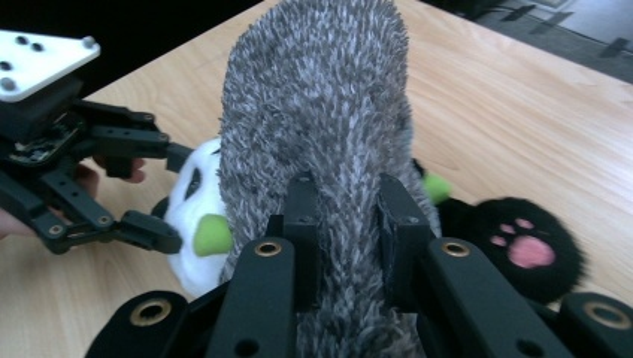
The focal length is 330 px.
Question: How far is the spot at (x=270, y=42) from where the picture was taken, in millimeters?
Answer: 127 mm

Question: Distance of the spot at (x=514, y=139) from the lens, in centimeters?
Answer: 29 cm

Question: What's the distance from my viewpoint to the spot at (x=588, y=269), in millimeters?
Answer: 220 mm

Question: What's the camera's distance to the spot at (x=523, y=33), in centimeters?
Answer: 132 cm

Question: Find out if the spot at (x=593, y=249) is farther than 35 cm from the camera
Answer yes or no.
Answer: No

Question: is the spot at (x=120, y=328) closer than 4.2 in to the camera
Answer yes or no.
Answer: Yes

